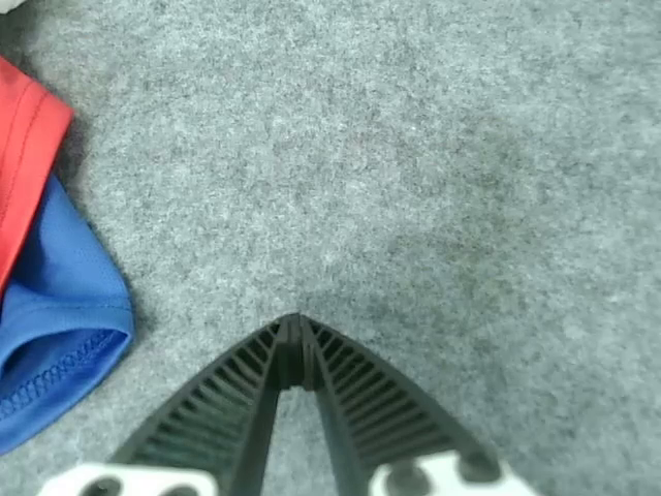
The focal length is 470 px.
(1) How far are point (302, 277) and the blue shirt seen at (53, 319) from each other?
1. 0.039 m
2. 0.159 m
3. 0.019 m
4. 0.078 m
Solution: 4
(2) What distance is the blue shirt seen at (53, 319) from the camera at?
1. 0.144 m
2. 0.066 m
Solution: 1
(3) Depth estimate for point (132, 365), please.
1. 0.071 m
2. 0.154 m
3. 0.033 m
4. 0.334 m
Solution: 2
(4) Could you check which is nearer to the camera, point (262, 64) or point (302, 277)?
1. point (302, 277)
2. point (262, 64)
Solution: 1
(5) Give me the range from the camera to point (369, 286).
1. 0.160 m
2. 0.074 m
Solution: 1
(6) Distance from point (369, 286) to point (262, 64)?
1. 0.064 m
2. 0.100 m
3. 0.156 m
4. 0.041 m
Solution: 2
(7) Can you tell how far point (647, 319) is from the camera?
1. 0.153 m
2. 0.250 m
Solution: 1
